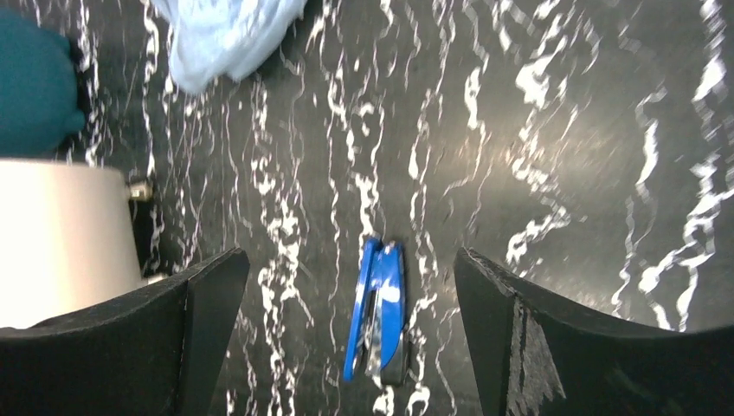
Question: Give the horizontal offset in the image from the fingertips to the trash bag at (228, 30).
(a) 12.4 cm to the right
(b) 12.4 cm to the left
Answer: (b)

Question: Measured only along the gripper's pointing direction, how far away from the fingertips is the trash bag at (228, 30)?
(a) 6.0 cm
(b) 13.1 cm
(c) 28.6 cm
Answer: (c)

